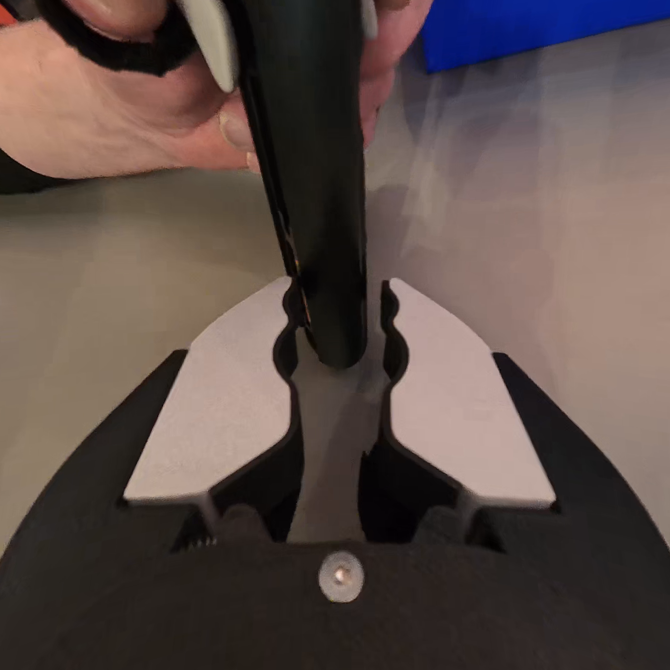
Between the spot at pixel (48, 314) and the spot at pixel (639, 282), what's closest to the camera?
the spot at pixel (639, 282)
I'd like the distance from the camera to the spot at pixel (193, 112).
13.3 cm
I'd like the distance from the camera to the spot at pixel (52, 657).
4.6 cm
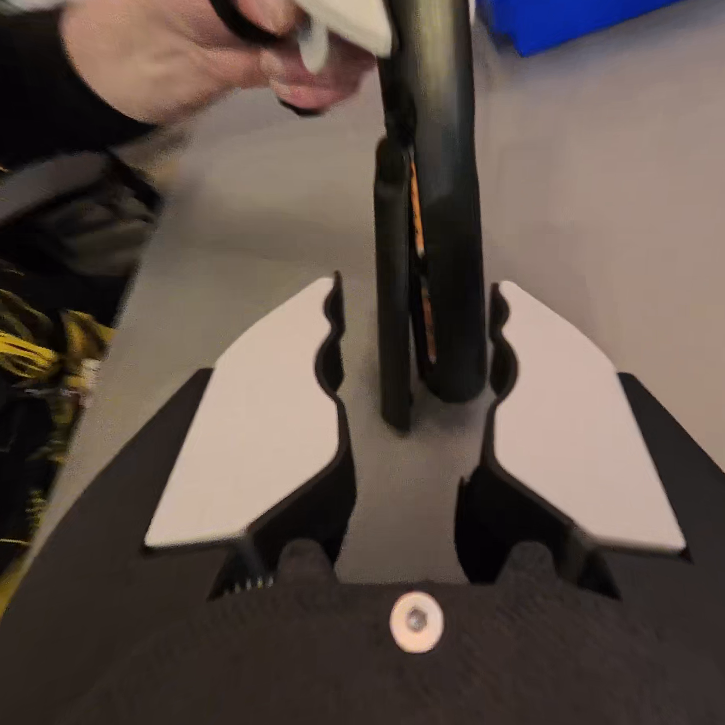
Between the spot at pixel (647, 222) and the spot at pixel (704, 550), what's closest to the camera?
the spot at pixel (704, 550)
I'd like the distance from the camera to the spot at pixel (268, 478).
7.4 cm
I'd like the distance from the camera to the spot at pixel (661, 583).
5.6 cm
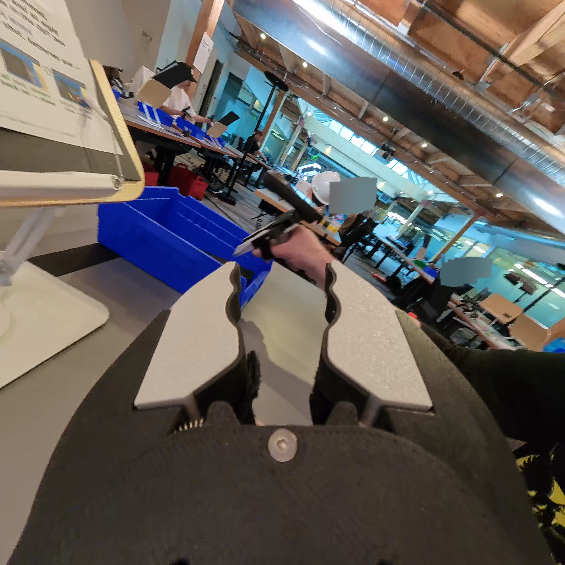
Between the spot at pixel (428, 345) and the spot at pixel (75, 178), what's closest to the camera?
the spot at pixel (428, 345)
I'd like the distance from the camera to the spot at pixel (509, 399).
33.9 cm
I'd like the distance from the camera to the spot at pixel (21, 522).
16.1 cm
